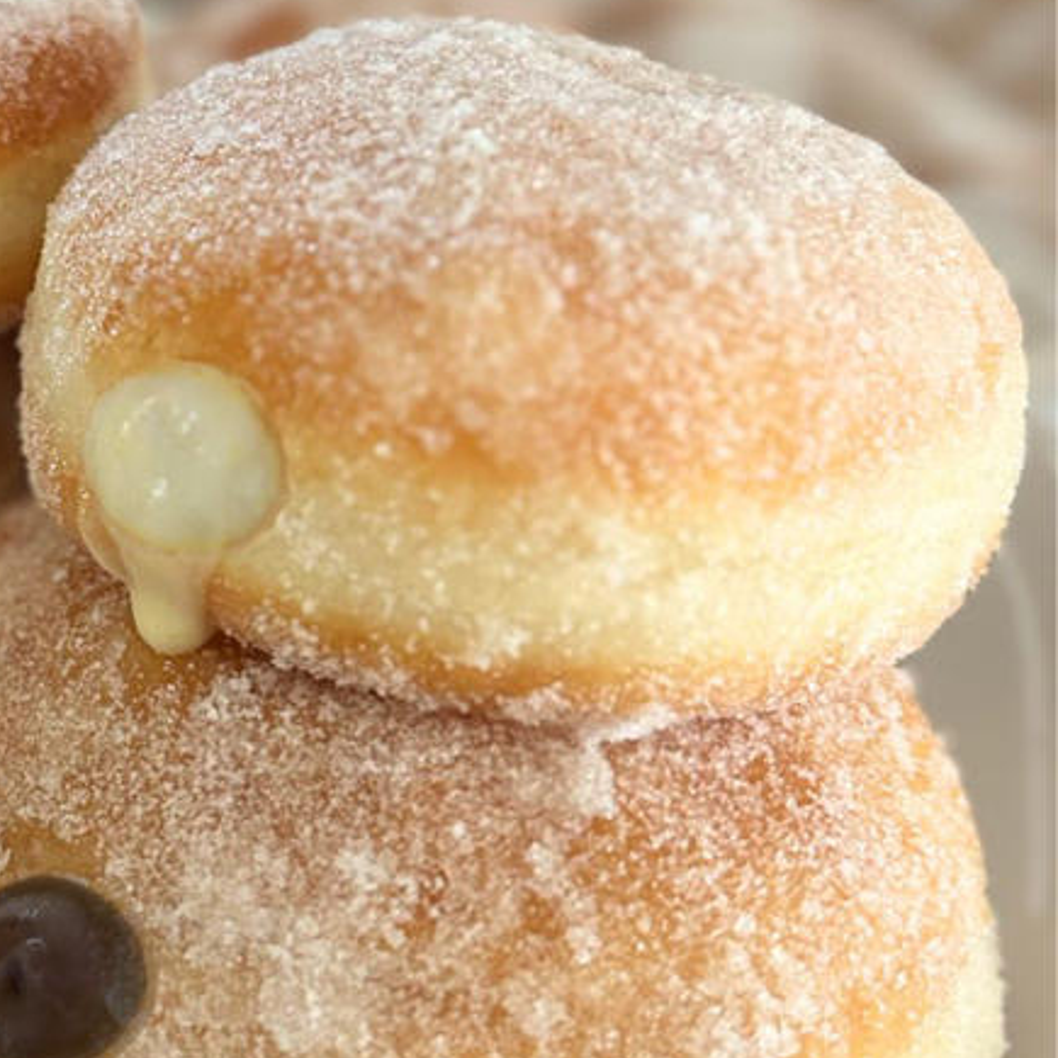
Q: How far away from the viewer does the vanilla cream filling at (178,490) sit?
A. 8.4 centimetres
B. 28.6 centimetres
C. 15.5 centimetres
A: B
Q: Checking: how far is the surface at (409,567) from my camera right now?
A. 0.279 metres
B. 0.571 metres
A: A
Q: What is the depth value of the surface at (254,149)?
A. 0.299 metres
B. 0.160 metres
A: A
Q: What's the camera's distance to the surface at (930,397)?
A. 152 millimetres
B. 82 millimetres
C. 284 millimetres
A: C
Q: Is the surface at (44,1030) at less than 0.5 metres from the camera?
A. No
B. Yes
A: B
